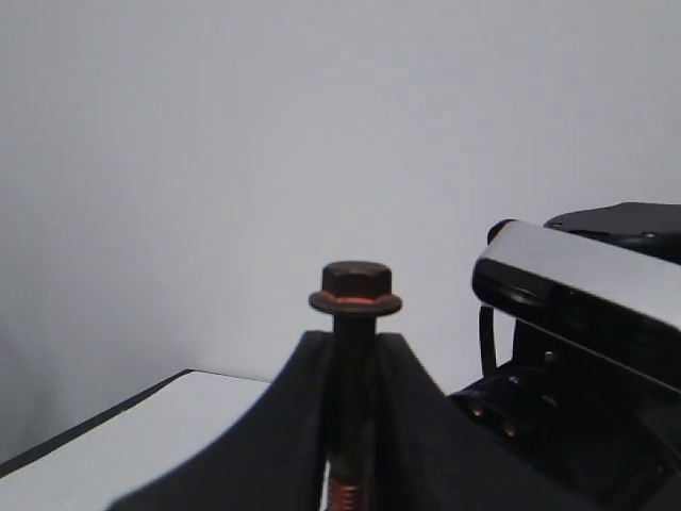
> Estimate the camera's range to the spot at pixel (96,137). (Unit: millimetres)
844
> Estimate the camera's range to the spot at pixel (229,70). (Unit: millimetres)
732
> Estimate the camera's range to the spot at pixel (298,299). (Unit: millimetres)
791
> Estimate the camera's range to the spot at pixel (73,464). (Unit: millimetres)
598
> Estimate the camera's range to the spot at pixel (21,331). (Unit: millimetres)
1006
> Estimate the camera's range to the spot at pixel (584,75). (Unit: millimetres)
585
